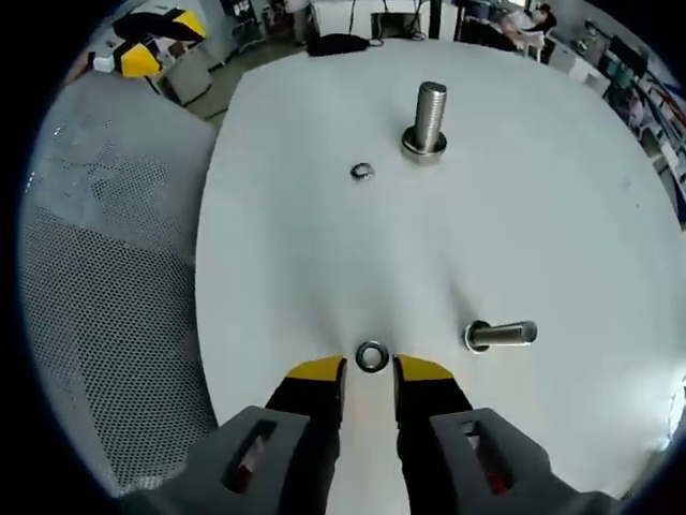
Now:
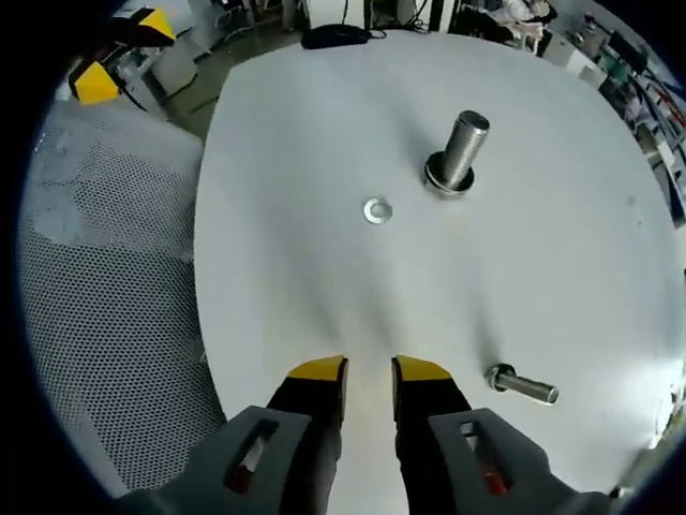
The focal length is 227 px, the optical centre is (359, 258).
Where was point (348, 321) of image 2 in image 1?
[323, 263]
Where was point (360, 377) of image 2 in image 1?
[329, 319]
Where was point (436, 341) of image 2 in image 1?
[409, 288]
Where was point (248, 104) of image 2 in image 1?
[259, 98]
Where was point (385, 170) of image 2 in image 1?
[369, 143]
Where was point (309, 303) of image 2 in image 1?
[289, 247]
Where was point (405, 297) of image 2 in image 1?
[378, 244]
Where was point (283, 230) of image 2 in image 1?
[276, 189]
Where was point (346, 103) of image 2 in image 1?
[342, 96]
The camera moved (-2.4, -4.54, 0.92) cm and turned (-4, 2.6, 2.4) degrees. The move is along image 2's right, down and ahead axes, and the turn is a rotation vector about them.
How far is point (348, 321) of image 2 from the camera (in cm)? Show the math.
Match in image 1: (323, 263)
Lens distortion: small
Corrected for the turn = (323, 263) rotated by (4, -2.6, -2.4) degrees = (312, 249)
Shift in y = 249 − 321 = -72 px
Pixels from centre = 249 − 258 = -9 px
Depth = (focal length × move down − pixels from centre × move ahead) / shift = (227 × (-4.54) − (-9) × 0.92) / (-72) = (-1030.58 − (-8.28)) / (-72) = -1022.3 / (-72) = 14.2 cm
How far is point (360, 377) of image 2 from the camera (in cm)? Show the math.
Match in image 1: (329, 319)
Lens distortion: too large to triangulate
Depth by eye ≈ 12.9 cm
